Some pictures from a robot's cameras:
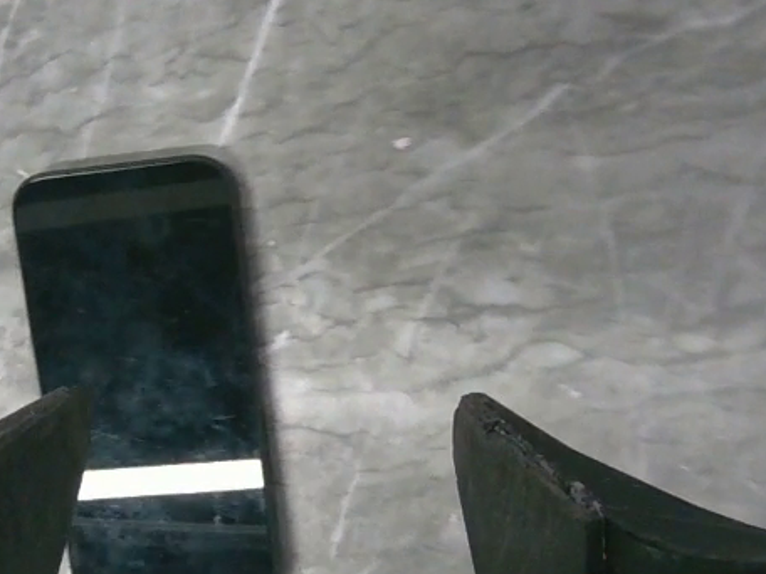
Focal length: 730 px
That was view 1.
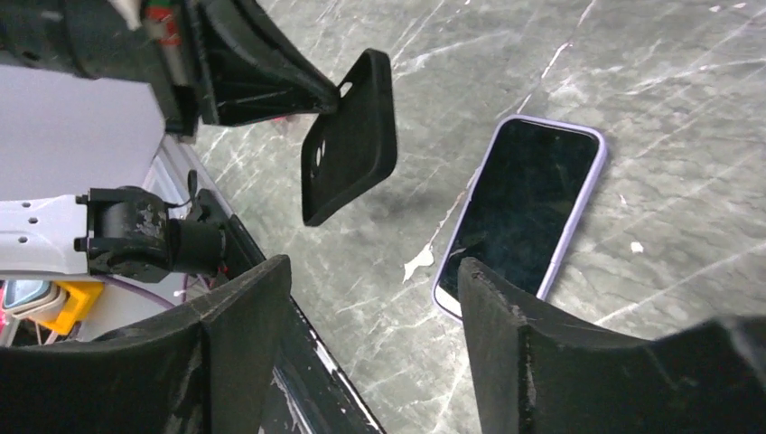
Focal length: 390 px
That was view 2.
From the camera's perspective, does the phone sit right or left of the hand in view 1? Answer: left
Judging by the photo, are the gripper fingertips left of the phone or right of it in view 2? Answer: left
